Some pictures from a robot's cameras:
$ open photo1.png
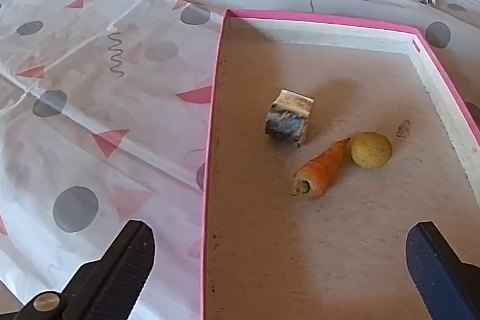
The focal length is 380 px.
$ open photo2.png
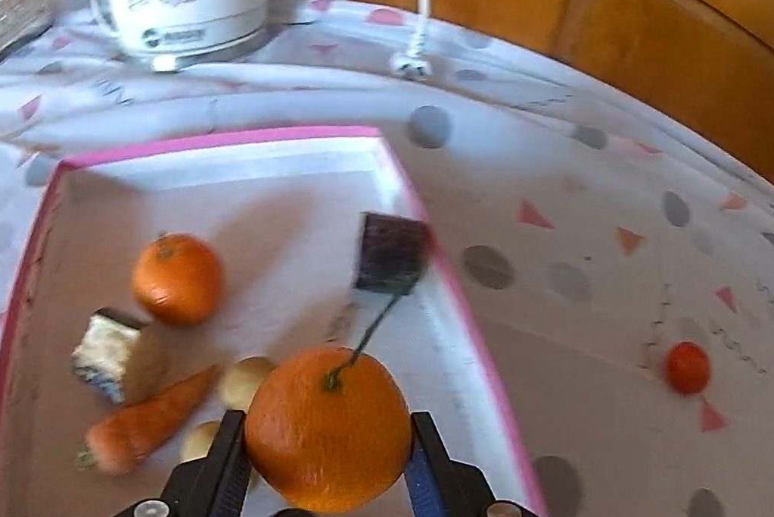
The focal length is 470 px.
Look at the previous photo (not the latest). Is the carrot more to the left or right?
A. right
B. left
A.
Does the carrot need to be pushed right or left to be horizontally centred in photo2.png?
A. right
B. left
A.
